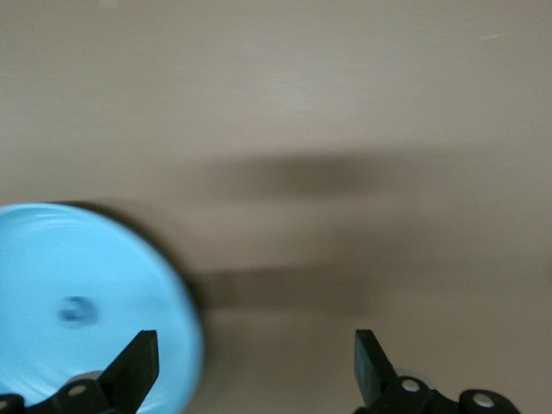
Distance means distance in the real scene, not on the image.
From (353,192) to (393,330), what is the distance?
0.11m

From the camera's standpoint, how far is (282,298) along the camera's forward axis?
24.6 cm

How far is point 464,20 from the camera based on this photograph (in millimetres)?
197

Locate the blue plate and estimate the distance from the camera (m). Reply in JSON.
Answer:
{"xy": [70, 285], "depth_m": 0.252}

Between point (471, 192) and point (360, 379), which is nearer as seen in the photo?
point (360, 379)

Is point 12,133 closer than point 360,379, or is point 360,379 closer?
point 360,379

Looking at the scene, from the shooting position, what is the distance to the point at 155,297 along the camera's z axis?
0.24 m

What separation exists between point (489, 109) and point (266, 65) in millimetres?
142

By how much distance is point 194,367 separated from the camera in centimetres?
23.8

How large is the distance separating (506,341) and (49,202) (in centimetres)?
34.8

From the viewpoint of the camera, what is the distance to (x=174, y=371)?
0.820 ft

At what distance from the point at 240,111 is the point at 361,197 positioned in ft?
0.32

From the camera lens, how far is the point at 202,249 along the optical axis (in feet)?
0.80

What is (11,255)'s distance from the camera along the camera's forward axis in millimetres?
248

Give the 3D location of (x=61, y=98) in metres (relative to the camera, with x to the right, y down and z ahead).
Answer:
(-0.149, -0.077, 0.228)

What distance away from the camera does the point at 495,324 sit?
23.6 centimetres

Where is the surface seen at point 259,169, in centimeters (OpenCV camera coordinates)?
(-1.3, -2.8, 22.7)
